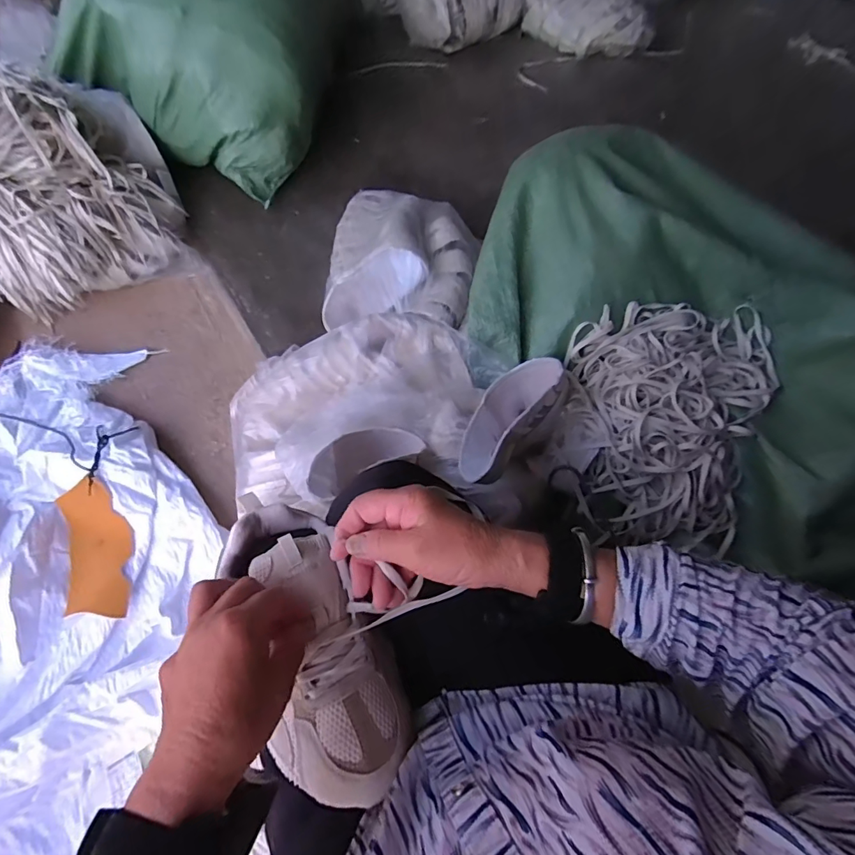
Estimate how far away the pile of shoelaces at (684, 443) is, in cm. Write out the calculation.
Edge pixels: (679, 303), (679, 547)
Actual span across the view ≈ 36.6 cm
Apparent span = 547 - 303 = 244 px
Focal length ≈ 450 px
Depth = focal length * actual span / apparent span = 450 * 36.6 / 244 = 67.5 cm
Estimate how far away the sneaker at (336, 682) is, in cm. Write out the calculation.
Edge pixels: (273, 505), (360, 809)
Actual span across the view ≈ 26.0 cm
Apparent span = sqrt((360 - 273)^2 + (809 - 505)^2) = 316 px
Depth = focal length * actual span / apparent span = 450 * 26.0 / 316 = 37.0 cm
